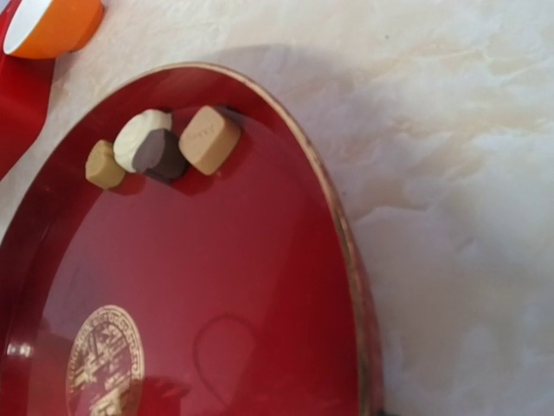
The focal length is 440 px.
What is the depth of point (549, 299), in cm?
10.5
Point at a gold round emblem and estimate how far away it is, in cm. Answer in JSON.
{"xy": [106, 359], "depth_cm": 19.8}
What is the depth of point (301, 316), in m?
0.14
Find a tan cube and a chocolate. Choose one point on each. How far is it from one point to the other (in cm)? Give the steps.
Tan cube: at (210, 136), depth: about 18.8 cm
Chocolate: at (158, 159), depth: about 19.5 cm
Difference in the image plane: about 2.6 cm
Depth difference = 19.5 - 18.8 = 0.7 cm
Straight-line distance = sqrt(difference in the image plane^2 + depth difference^2) = sqrt(2.6^2 + 0.7^2) = 2.7 cm
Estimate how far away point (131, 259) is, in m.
0.21
